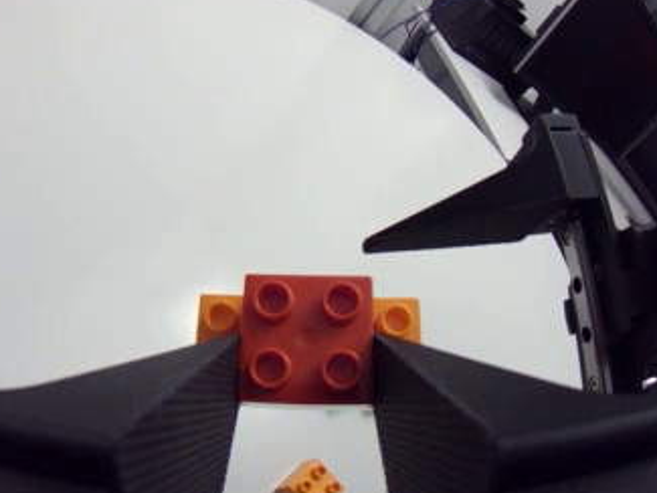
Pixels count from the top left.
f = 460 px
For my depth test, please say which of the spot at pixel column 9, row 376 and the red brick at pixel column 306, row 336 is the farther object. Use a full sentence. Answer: Between the spot at pixel column 9, row 376 and the red brick at pixel column 306, row 336, the greater distance from the camera belongs to the spot at pixel column 9, row 376.
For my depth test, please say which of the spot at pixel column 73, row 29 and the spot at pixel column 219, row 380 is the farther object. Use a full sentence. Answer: Between the spot at pixel column 73, row 29 and the spot at pixel column 219, row 380, the greater distance from the camera belongs to the spot at pixel column 73, row 29.
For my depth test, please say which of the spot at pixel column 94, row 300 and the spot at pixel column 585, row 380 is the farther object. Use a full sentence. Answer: Between the spot at pixel column 94, row 300 and the spot at pixel column 585, row 380, the greater distance from the camera belongs to the spot at pixel column 94, row 300.
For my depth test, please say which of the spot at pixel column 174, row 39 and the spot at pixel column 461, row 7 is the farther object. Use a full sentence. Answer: Between the spot at pixel column 174, row 39 and the spot at pixel column 461, row 7, the greater distance from the camera belongs to the spot at pixel column 461, row 7.
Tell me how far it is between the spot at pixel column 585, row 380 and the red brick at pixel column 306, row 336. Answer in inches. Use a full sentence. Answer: The estimated distance from the red brick at pixel column 306, row 336 to the spot at pixel column 585, row 380 is 4.8 inches.
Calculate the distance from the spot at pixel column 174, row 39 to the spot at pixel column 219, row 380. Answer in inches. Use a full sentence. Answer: The segment joining the spot at pixel column 174, row 39 and the spot at pixel column 219, row 380 has a length of 20.4 inches.
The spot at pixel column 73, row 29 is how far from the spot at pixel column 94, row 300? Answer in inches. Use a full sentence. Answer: The straight-line distance between the spot at pixel column 94, row 300 and the spot at pixel column 73, row 29 is 12.7 inches.
